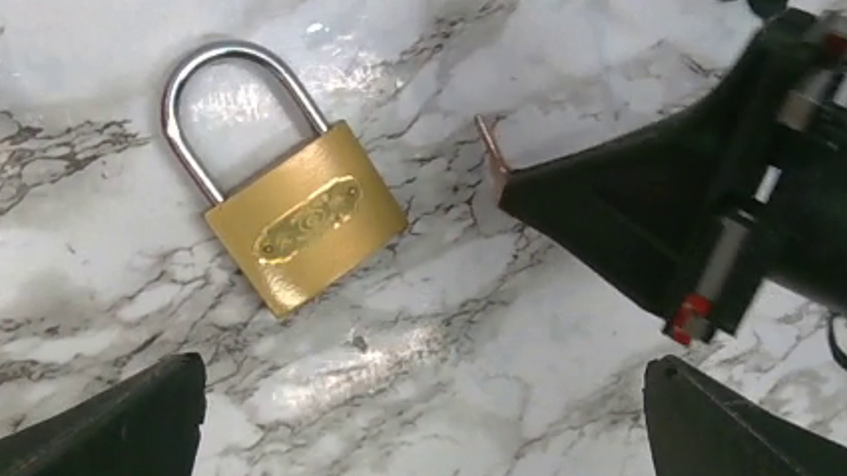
The real-world width of the brass padlock at (319, 214) is close to 5.5 cm.
The actual length of the brass padlock at (319, 214) is close to 10.1 cm.
